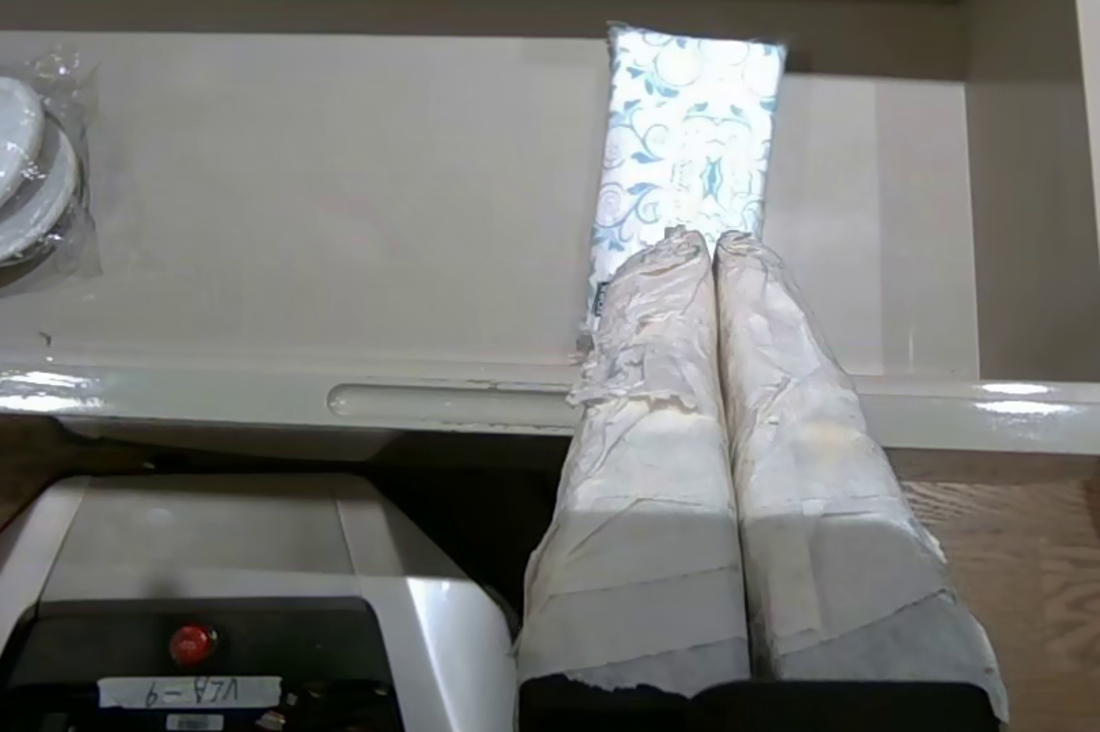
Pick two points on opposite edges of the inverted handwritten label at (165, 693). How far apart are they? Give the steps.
Actual size: about 13.2 cm
Edges: (100, 693), (281, 693)
Size in the image = 281 - 100 = 181 px
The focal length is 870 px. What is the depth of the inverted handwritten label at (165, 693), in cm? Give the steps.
Distance = focal length * actual size / size in the image = 870 * 13.2 / 181 = 63.4 cm
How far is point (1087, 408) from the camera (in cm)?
33.0
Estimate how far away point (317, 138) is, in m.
0.562
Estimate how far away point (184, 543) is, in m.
0.639
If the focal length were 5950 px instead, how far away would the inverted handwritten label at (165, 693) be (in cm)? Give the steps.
Distance = focal length * actual size / size in the image = 5950 * 13.2 / 181 = 433.9 cm
